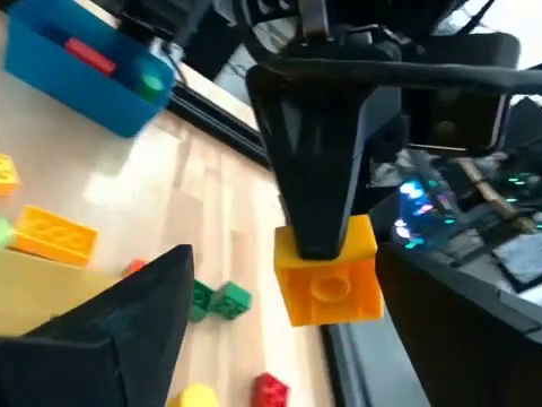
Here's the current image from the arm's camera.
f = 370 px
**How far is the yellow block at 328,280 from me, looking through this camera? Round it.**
12 cm

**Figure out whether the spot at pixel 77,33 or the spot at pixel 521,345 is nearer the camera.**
The spot at pixel 521,345

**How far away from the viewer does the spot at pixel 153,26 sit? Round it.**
50 cm

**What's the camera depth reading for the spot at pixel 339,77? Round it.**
13 cm

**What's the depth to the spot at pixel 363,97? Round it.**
13 cm

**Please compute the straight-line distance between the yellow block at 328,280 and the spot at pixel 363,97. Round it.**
7 cm

